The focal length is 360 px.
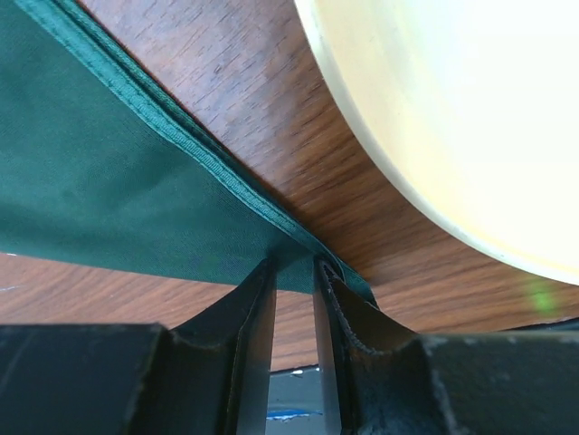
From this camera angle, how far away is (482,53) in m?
0.079

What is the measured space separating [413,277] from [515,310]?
5.1 cm

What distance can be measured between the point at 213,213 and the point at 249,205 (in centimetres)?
1.6

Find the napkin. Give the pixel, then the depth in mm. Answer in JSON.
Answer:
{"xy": [108, 181], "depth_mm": 127}

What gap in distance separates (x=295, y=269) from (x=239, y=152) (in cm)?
5.8

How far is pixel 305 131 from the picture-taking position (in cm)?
10.5

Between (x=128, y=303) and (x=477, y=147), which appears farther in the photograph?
(x=128, y=303)

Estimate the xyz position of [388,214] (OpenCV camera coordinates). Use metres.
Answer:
(0.032, -0.003, 0.125)

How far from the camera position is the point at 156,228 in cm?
14.4

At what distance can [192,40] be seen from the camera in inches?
3.56

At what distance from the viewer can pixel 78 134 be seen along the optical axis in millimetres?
115

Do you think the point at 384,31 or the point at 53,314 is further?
the point at 53,314

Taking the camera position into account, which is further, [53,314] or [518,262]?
[53,314]

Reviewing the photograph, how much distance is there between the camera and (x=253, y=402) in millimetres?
96

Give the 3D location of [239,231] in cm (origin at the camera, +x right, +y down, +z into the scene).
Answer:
(-2.2, 0.3, 13.8)

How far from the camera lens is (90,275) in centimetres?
18.1

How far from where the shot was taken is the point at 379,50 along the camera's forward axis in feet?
0.231

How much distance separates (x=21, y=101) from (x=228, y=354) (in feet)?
0.348
